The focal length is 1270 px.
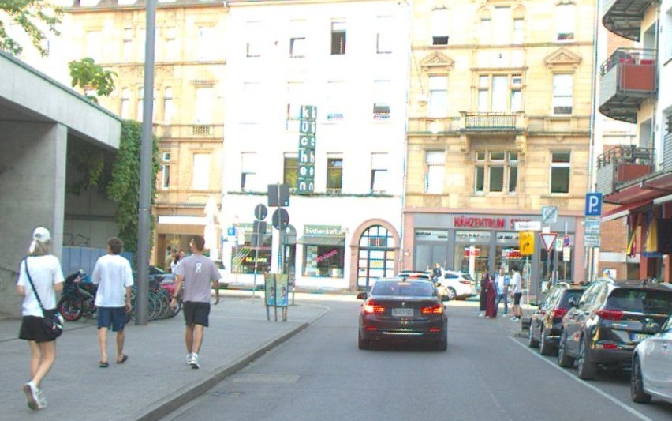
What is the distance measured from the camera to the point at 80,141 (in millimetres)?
32967

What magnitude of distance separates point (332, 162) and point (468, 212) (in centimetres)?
925

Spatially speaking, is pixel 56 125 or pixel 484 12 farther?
pixel 484 12

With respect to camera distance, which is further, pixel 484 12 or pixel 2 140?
pixel 484 12

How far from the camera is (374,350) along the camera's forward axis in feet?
81.2

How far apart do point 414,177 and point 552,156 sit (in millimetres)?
7953

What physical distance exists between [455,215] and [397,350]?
146 feet

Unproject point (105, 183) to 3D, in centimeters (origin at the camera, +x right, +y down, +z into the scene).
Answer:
(-673, -74, 3798)

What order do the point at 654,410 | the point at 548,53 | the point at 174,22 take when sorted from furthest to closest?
the point at 174,22
the point at 548,53
the point at 654,410

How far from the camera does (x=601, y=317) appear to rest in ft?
66.5

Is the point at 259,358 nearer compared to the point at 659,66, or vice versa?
the point at 259,358

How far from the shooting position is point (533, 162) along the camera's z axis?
223ft

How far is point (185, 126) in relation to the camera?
7808cm

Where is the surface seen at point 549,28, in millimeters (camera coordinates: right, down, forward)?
(11448, -9325, 68168)

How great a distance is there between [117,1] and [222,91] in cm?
1005

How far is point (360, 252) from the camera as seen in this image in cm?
7261

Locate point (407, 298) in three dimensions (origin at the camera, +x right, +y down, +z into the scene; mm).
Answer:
(1404, 1630, 24920)

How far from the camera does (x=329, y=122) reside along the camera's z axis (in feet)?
242

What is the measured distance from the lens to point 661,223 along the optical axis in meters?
34.4

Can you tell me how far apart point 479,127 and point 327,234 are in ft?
36.0

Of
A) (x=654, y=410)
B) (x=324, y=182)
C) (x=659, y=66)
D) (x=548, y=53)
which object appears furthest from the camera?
(x=324, y=182)

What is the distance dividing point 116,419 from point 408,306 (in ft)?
40.7

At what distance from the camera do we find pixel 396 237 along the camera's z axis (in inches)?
2815
